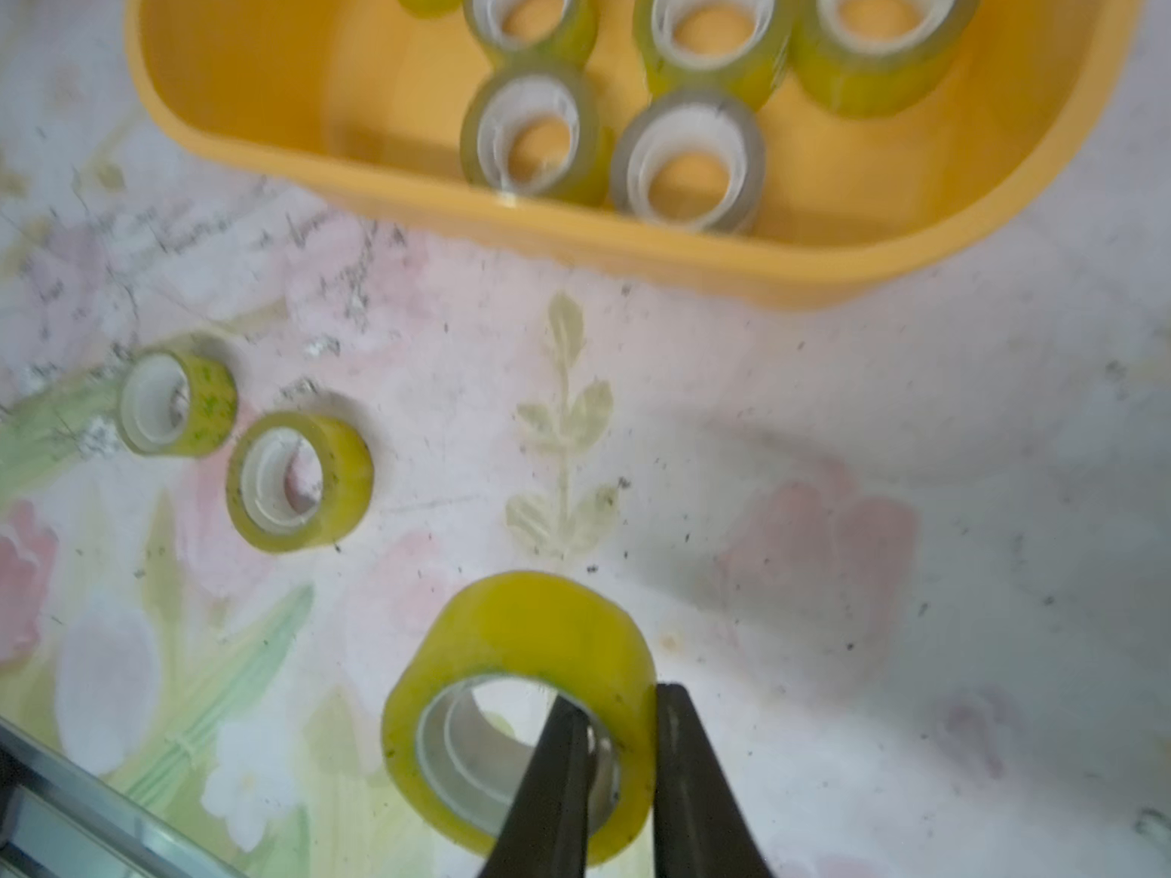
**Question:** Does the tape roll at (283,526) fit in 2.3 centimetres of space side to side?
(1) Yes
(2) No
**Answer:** 2

